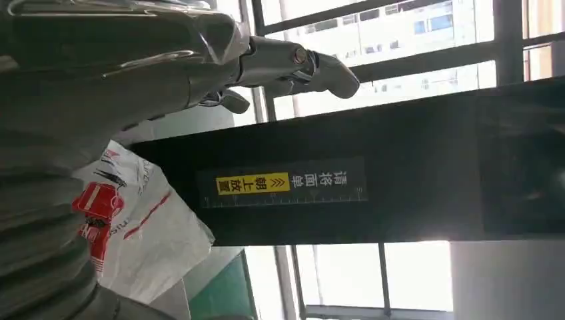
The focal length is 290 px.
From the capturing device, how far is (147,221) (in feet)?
0.77
